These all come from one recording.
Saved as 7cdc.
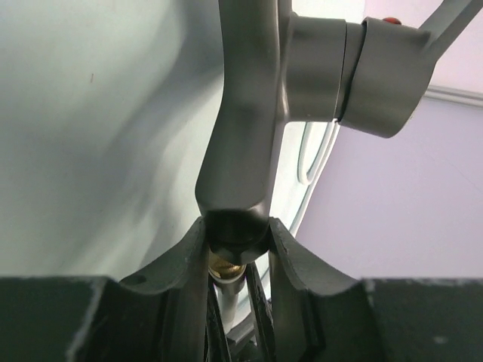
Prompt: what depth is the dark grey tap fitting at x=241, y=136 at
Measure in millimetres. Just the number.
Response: 125

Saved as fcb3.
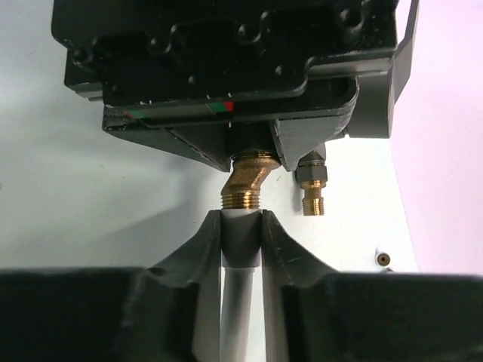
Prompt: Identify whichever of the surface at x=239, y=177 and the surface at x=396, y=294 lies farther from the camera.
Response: surface at x=239, y=177

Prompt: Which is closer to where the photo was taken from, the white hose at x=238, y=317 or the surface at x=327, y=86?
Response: surface at x=327, y=86

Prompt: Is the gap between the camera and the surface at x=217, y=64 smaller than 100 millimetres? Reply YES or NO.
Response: YES.

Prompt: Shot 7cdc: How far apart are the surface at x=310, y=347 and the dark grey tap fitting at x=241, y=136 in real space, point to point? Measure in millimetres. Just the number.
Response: 85

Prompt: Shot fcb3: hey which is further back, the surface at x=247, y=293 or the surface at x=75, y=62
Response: surface at x=247, y=293

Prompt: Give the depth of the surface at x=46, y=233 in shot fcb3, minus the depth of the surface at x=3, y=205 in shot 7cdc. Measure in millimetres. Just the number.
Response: 29

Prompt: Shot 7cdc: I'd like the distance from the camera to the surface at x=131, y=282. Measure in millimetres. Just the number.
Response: 73

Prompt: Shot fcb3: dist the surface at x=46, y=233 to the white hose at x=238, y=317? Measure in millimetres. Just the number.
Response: 88

